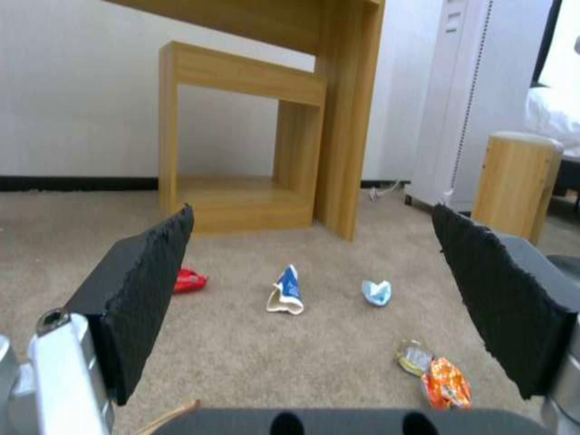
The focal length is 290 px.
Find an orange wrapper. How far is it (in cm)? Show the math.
Pixel: (446, 385)
Edges: (422, 384), (468, 382)
Span in pixels = √((468 − 422)² + (384 − 382)²) = 46 px
Actual span ≈ 8.5 cm
Distance = focal length × actual span ÷ span in pixels = 290 × 8.5 ÷ 46 = 53.6 cm
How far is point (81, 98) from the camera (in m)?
1.196
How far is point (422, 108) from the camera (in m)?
2.146
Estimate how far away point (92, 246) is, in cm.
88.9
